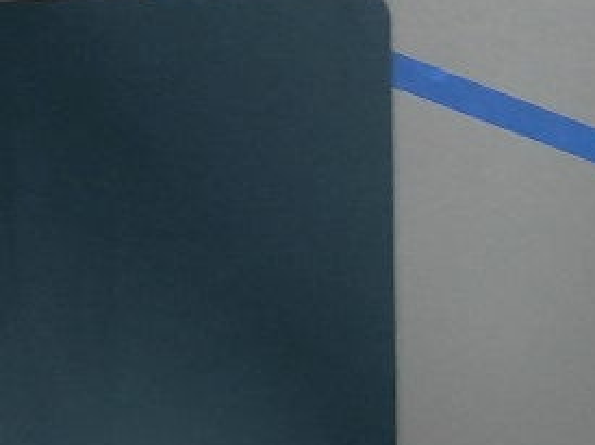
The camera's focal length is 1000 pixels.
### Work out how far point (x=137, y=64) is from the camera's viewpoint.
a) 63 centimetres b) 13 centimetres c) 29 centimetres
c

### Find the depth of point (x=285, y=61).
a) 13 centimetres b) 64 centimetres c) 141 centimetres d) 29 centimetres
d

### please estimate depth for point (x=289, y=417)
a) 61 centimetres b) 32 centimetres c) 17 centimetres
b

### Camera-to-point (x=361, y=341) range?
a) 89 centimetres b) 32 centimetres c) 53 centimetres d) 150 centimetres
b

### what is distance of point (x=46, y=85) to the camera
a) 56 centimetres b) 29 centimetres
b

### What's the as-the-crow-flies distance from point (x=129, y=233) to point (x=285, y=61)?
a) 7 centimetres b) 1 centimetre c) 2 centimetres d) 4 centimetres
a

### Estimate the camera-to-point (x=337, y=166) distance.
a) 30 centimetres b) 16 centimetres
a

